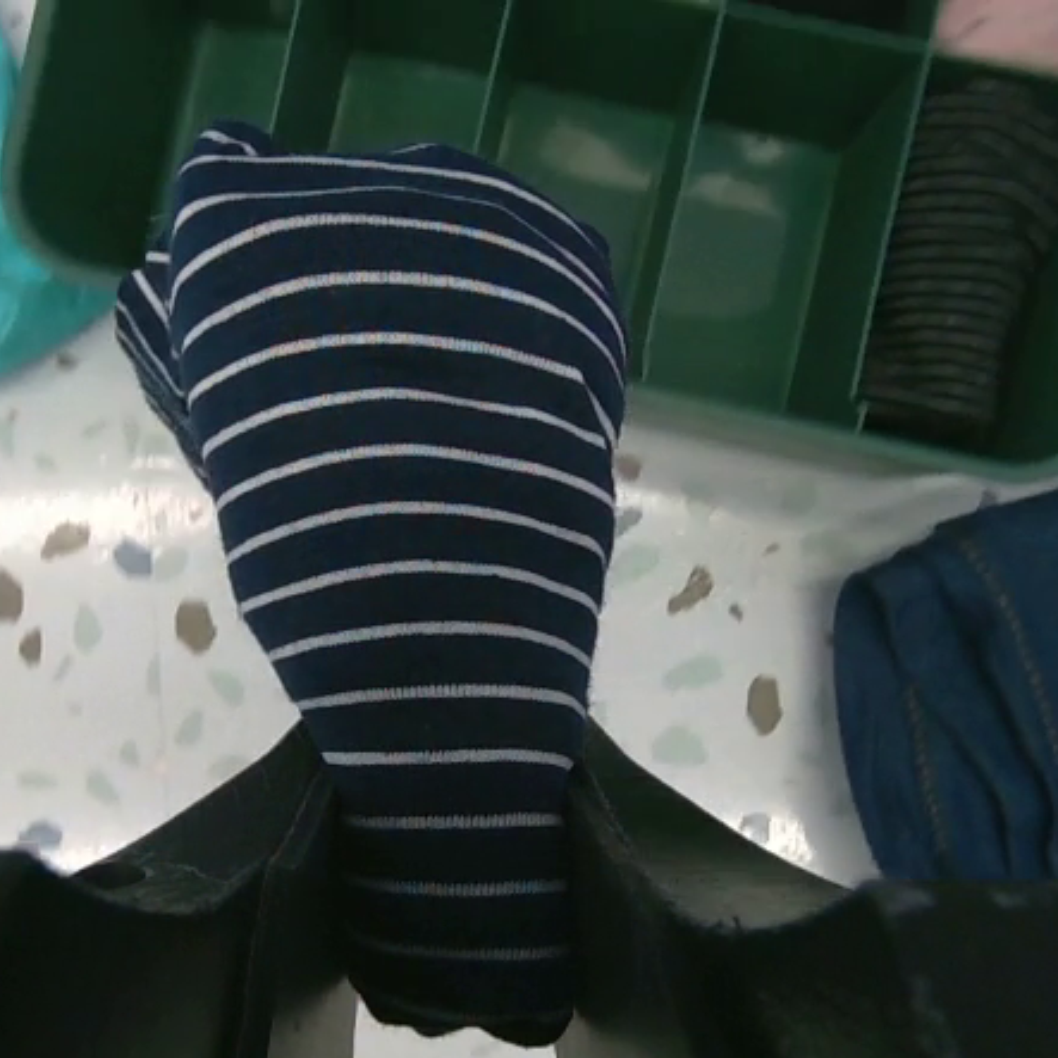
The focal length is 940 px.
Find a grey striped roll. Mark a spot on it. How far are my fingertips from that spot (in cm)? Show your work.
Where the fingertips would meet: at (452, 701), depth ≈ 14.9 cm
Grey striped roll: at (968, 242), depth ≈ 27.0 cm
Forward = object depth - fingertip depth = 27.0 - 14.9 = 12.1 cm
Right of the fingertips ≈ 14.9 cm
Down from the fingertips ≈ -11.8 cm
Distance = √(forward² + right² + down²) = √(12.1² + 14.9² + (-11.8)²) = 22.5 cm
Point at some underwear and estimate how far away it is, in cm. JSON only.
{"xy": [395, 526], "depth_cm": 9.7}
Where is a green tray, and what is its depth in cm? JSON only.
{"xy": [801, 431], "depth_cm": 24.6}
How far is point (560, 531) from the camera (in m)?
0.104
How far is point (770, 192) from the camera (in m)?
0.324
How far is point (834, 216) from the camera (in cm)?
31.4
